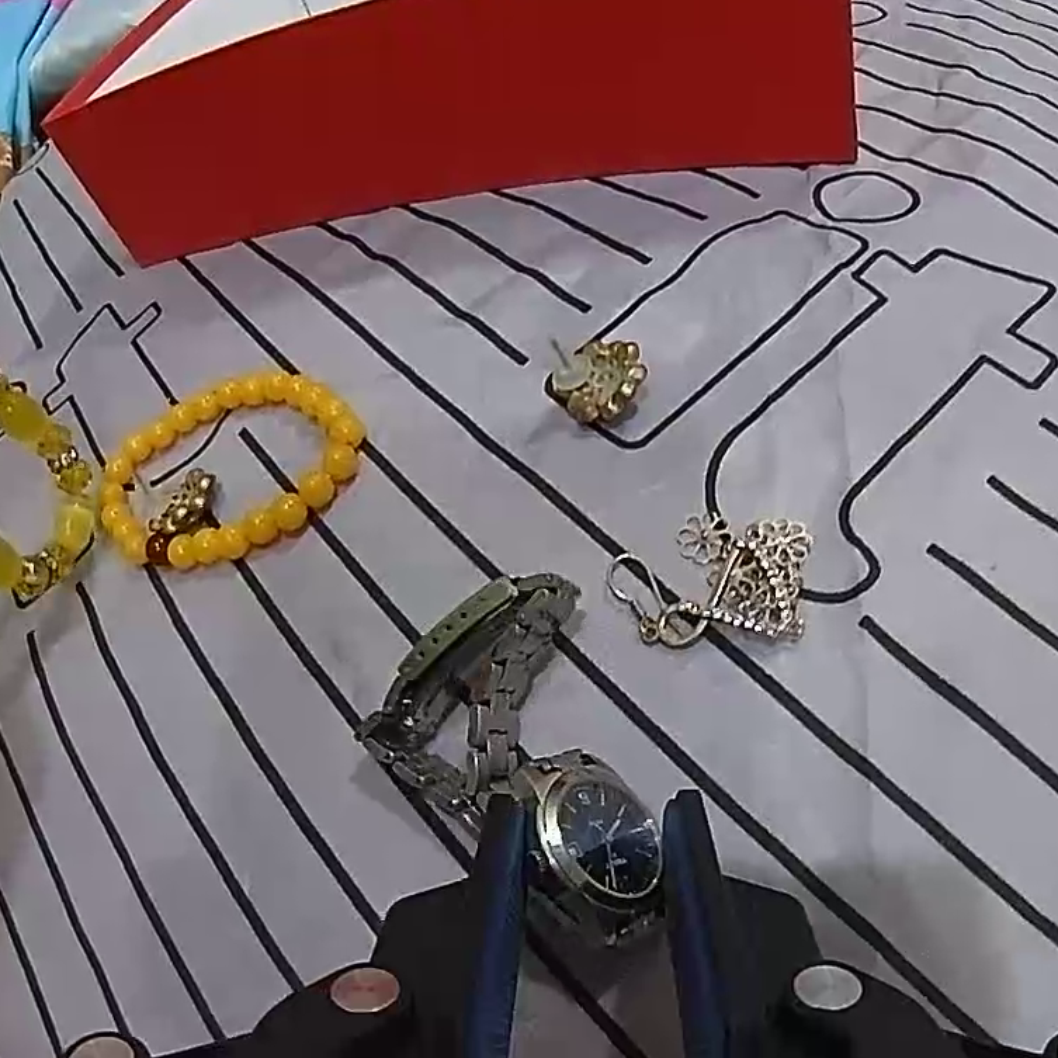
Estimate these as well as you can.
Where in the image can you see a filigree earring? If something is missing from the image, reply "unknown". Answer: [735, 573]
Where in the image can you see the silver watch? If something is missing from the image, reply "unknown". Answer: [595, 854]
